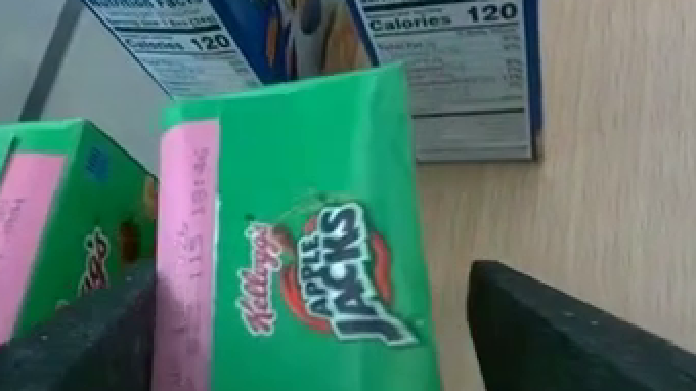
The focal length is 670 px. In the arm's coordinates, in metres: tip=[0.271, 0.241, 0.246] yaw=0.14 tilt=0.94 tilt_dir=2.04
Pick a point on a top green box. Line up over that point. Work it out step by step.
Top green box: at (312, 308)
Going straight down, the gripper lands at: (318, 287)
Gap right in the image ≈ 0.005 m
Gap up in the image ≈ -0.009 m
Image right, in the arm's axes = (cos(yaw), sin(yaw)) = (cos(0.14), sin(0.14)) = (0.990, 0.140)
Image up, in the arm's axes = (-sin(yaw), cos(yaw)) = (-0.140, 0.990)
Move = gap right × image right + gap up × image up = 0.005 × (0.990, 0.140) + (-0.009) × (-0.140, 0.990) = (0.006, -0.008) m
Target = tip + move = (0.271, 0.241) + (0.006, -0.008) = (0.277, 0.233) m
Distance to move = √(0.006² + (-0.008)²) = 0.010 m
Already lined up (within 0.02 m)? 0.010 < 0.02, so yes
